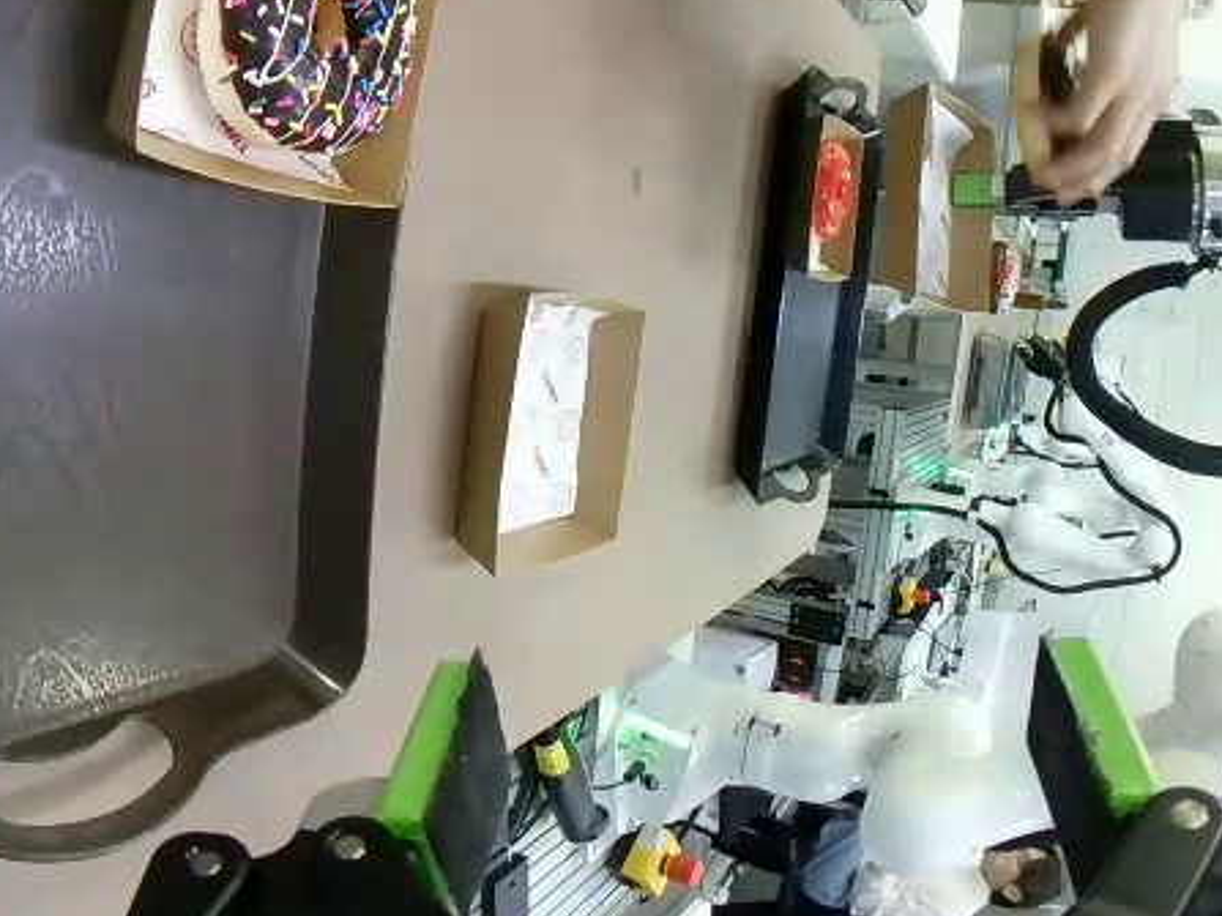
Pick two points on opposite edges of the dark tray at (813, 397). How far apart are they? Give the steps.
Physical span ≈ 40.8 cm
Edges: (785, 496), (835, 81)
Span in the image = √((835 - 785)² + (496 - 81)²) = 418 px
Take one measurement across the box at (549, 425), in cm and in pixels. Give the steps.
Physical span ≈ 15.1 cm
Edges: (533, 566), (564, 294)
Span in the image = √((564 - 533)² + (566 - 294)²) = 274 px
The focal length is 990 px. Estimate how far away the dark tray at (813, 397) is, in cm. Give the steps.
Depth = focal length · physical span / span in the image = 990 · 40.8 / 418 = 96.6 cm
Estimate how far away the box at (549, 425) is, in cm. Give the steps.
Depth = focal length · physical span / span in the image = 990 · 15.1 / 274 = 54.6 cm
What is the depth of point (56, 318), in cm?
25.7
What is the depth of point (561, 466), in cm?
57.9
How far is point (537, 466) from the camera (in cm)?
55.0
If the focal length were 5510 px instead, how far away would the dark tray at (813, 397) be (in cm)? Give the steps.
Depth = focal length · physical span / span in the image = 5510 · 40.8 / 418 = 537.8 cm
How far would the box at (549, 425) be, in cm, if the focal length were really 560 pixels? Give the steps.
Depth = focal length · physical span / span in the image = 560 · 15.1 / 274 = 30.9 cm
